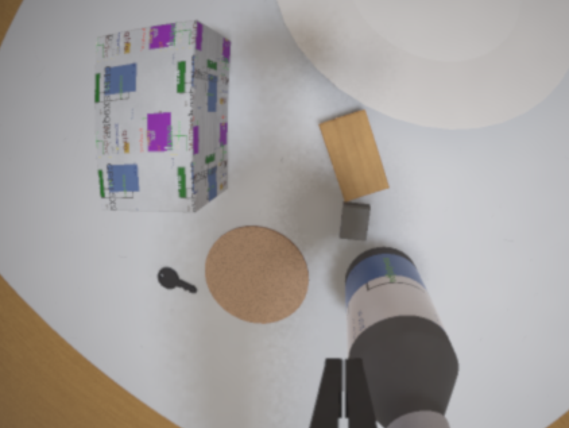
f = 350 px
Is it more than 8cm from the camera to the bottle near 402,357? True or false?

true

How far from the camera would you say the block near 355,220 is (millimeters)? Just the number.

248

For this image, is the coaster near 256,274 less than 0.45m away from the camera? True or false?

true

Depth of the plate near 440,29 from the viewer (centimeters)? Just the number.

20.9

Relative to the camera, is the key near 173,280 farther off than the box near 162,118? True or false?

true

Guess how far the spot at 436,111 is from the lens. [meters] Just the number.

0.215

